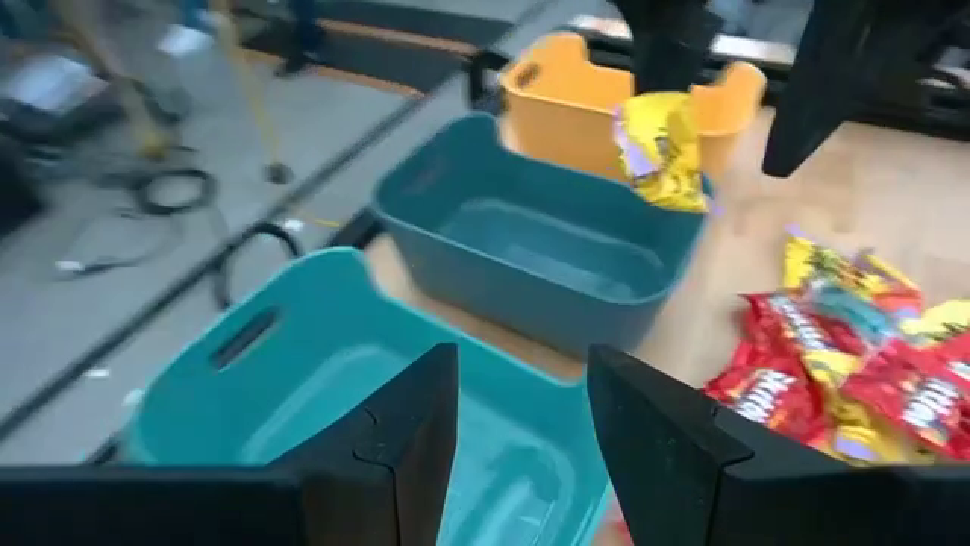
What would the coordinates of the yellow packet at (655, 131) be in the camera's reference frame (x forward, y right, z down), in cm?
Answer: (21.3, 7.2, -6.4)
